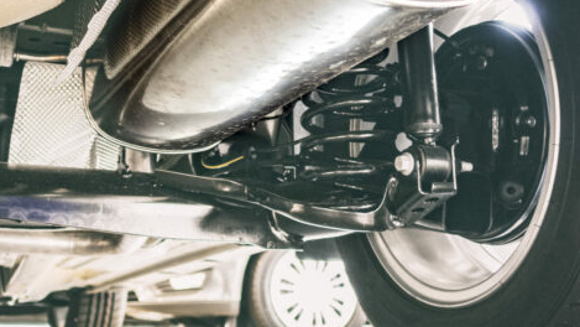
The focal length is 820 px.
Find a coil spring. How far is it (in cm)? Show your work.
Position in the image: (349, 134)
Edges: (333, 207), (369, 58)
Size in pixels = √((369 − 333)² + (207 − 58)²) = 153 px
True size ≈ 20.7 cm
Depth = focal length × true size / size in pixels = 820 × 20.7 / 153 = 110.9 cm
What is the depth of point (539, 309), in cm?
98.7
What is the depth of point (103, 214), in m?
1.10
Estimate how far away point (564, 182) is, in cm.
98.6
